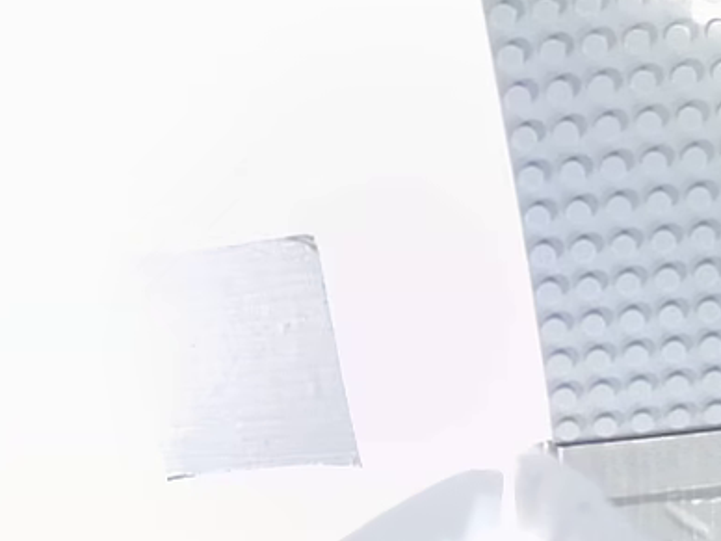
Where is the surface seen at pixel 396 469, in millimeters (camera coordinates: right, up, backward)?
(8, -45, -228)

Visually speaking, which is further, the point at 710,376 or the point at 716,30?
the point at 710,376

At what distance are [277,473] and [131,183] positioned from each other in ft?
0.247

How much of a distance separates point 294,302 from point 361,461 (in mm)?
41

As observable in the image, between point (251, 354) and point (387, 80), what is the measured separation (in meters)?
0.069

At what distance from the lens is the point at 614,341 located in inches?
8.06

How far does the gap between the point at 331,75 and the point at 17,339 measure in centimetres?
10.5

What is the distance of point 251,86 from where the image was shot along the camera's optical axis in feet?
0.663

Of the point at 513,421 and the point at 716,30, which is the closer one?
the point at 716,30

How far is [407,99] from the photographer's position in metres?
0.196

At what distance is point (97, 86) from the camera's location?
20.9cm

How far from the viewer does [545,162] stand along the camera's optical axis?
0.639ft

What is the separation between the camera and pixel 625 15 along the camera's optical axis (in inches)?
7.10

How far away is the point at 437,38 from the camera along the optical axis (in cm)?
19.0

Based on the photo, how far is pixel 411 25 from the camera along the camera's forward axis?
191 millimetres

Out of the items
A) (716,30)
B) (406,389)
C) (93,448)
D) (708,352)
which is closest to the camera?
(716,30)

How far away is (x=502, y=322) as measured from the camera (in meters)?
0.209

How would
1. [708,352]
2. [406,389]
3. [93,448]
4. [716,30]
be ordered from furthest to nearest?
[93,448], [406,389], [708,352], [716,30]

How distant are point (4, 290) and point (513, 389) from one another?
123 millimetres

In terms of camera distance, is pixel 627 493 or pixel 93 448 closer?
pixel 627 493

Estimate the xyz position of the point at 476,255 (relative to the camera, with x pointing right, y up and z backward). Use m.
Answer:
(0.023, 0.003, -0.205)

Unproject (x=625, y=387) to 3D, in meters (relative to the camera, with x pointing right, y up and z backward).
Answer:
(0.055, -0.025, -0.208)
